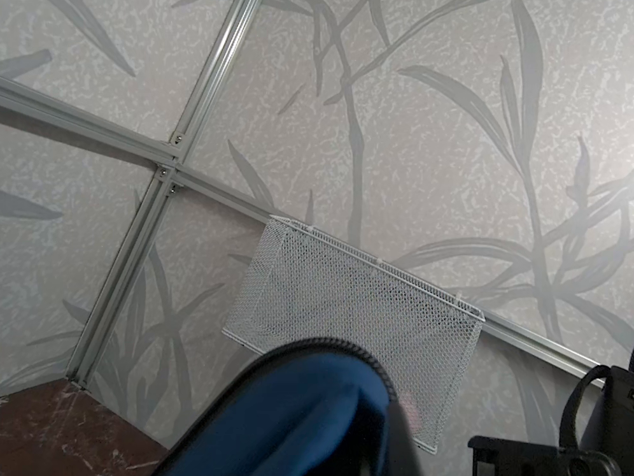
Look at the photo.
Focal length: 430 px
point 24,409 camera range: 0.70 m
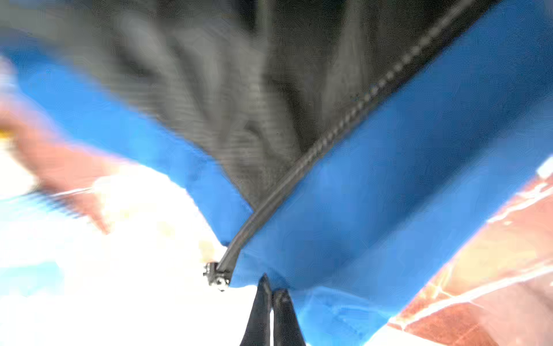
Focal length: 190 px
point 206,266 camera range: 0.16 m
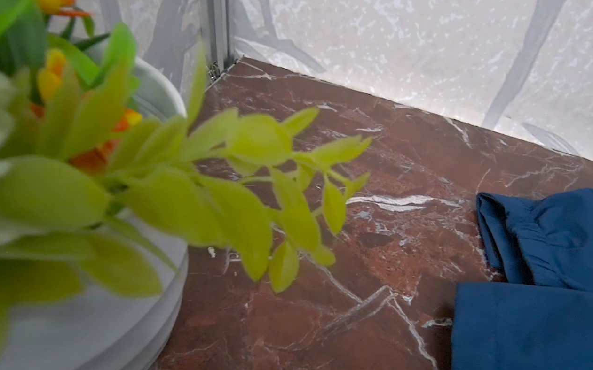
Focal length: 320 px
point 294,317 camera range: 0.19 m
